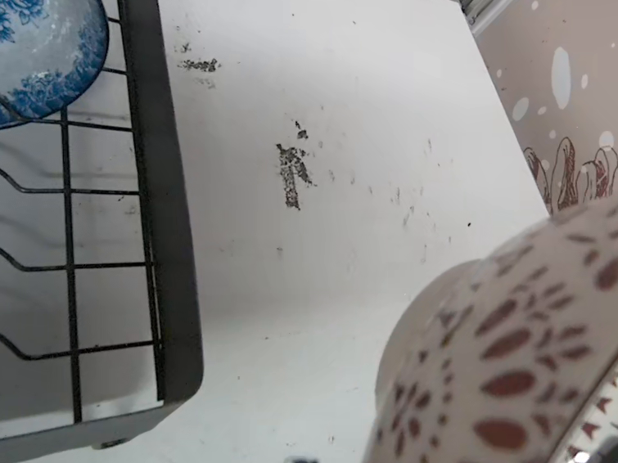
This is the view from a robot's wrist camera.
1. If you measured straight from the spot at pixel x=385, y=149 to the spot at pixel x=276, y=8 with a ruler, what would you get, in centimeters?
13.9
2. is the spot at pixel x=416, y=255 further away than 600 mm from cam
no
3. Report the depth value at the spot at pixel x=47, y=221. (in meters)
0.284
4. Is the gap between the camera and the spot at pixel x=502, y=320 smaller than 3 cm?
no
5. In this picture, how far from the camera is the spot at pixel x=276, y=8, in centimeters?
44.6
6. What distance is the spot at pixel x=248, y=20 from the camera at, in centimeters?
42.5
